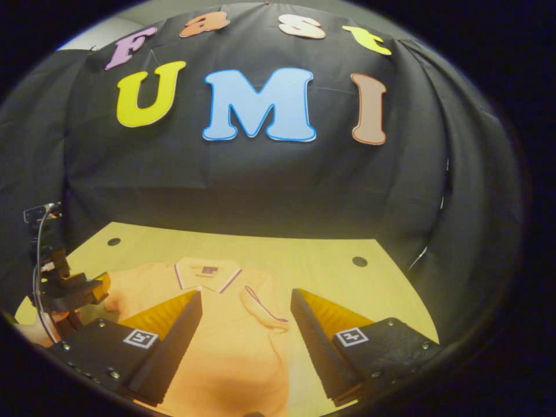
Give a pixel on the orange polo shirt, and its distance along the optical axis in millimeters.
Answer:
(227, 330), 271 millimeters

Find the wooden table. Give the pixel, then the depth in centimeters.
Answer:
(327, 272), 47.0 centimeters

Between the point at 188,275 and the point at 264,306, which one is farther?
the point at 188,275

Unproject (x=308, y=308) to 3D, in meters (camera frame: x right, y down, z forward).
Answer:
(0.025, 0.079, 0.112)

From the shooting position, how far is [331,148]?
526 millimetres

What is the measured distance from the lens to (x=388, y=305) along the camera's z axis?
0.35 meters

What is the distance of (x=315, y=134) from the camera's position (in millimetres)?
508

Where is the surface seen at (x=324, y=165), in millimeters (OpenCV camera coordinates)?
(147, -147, 545)

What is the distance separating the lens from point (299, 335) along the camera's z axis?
282 mm

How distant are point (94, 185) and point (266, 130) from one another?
76.0 cm

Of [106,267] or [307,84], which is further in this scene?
[307,84]

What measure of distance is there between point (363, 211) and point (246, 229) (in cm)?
42.0

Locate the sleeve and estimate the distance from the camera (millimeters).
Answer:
(264, 306), 335 millimeters

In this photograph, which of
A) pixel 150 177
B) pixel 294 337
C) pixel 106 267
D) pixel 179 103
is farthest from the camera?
pixel 150 177

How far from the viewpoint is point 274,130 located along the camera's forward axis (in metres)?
0.50

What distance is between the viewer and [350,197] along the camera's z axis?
591mm

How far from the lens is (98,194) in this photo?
0.50 m

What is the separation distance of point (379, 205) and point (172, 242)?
73.0 cm

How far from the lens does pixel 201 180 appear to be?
1.765 feet

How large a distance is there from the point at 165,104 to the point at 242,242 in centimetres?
59.9
